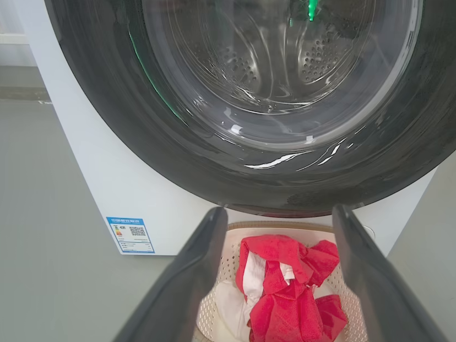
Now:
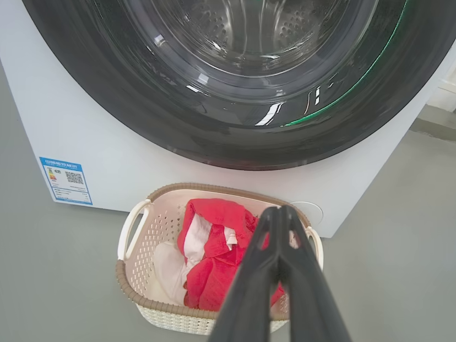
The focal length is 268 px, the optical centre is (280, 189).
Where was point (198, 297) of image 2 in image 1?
[263, 335]
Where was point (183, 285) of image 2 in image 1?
[247, 323]
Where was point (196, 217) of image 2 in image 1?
[251, 254]
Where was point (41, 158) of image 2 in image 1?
[107, 218]
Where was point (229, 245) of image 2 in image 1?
[287, 280]
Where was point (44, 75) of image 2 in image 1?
[105, 147]
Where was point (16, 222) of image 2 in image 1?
[91, 278]
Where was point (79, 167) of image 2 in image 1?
[141, 221]
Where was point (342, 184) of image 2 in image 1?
[391, 204]
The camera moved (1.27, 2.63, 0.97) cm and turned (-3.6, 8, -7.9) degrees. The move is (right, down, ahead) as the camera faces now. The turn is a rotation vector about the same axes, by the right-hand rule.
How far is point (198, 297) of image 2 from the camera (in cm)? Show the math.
In image 1: (263, 335)
Lens distortion: small
With the camera's turn undone = (263, 335) rotated by (3.6, -8, 7.9) degrees = (207, 311)
Parallax in y = 311 - 297 = 14 px
Pixels from centre = 311 - 189 = 122 px
Depth = (focal length * move down - pixels from centre * move ahead) / parallax = (268 * 2.63 - 122 * 0.97) / 14 = (704.84 - 118.34) / 14 = 586.5 / 14 = 41.9 cm
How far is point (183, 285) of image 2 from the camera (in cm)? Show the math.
In image 1: (247, 323)
Lens distortion: small
With the camera's turn undone = (247, 323) rotated by (3.6, -8, 7.9) degrees = (192, 298)
Parallax in y = 298 - 285 = 13 px
Pixels from centre = 298 - 189 = 109 px
Depth = (focal length * move down - pixels from centre * move ahead) / parallax = (268 * 2.63 - 109 * 0.97) / 13 = (704.84 - 105.73) / 13 = 599.11 / 13 = 46.1 cm
